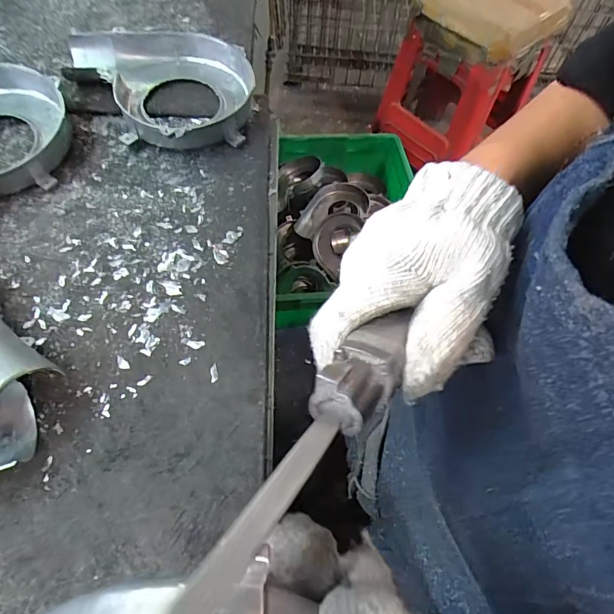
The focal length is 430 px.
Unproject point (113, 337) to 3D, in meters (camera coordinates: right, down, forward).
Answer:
(-0.149, 0.023, 0.328)

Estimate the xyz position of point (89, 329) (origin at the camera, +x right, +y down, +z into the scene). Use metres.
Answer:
(-0.168, 0.018, 0.330)

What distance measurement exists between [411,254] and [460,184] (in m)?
0.053

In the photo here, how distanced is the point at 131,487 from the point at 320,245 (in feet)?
2.668

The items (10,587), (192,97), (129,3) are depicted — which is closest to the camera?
(10,587)

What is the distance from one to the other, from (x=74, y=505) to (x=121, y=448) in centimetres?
4.1

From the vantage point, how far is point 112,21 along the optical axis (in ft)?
1.698

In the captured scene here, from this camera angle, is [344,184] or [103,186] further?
[344,184]

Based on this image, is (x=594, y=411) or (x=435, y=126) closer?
(x=594, y=411)

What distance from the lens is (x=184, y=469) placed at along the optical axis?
28.2cm

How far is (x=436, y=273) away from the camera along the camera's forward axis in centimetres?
20.1

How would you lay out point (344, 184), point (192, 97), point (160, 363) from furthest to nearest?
point (344, 184) > point (192, 97) > point (160, 363)

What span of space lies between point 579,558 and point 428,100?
146.5 centimetres

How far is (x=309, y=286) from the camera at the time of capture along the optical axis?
107.8 centimetres

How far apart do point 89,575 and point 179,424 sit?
0.318ft

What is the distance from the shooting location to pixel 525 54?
99.1 centimetres

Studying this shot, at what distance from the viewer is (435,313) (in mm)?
190

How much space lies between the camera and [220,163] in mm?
431

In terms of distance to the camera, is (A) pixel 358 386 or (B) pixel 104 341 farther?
(B) pixel 104 341

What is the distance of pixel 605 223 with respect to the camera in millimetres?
177

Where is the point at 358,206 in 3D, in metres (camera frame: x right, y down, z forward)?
(0.133, -0.261, 1.105)

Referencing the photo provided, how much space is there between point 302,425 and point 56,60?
477 millimetres

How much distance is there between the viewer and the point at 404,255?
0.201 metres
